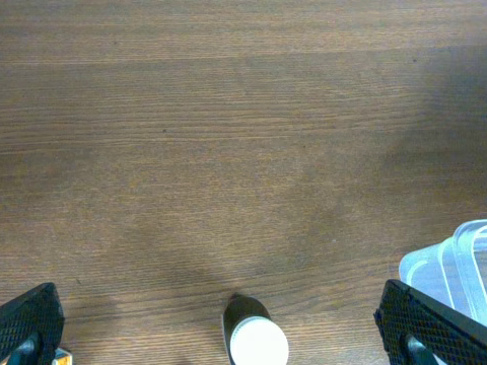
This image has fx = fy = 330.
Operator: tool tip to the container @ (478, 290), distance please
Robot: The fingertips are 19.7 cm from the container @ (478, 290).
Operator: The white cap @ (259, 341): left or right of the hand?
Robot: Right, that's it.
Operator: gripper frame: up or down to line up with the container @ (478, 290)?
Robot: To aim directly at the container @ (478, 290), the end effector must shift, in its own frame, down.
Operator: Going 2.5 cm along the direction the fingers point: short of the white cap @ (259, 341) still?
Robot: Yes.
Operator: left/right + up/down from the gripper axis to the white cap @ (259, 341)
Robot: The in-plane displacement from the gripper axis to the white cap @ (259, 341) amounts to 2.0 cm to the right and 7.9 cm down.
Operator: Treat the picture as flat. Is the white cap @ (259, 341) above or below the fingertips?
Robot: The white cap @ (259, 341) appears below the fingertips in the picture.
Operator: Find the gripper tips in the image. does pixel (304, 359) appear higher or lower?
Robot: In the image, pixel (304, 359) appears lower than the gripper tips.
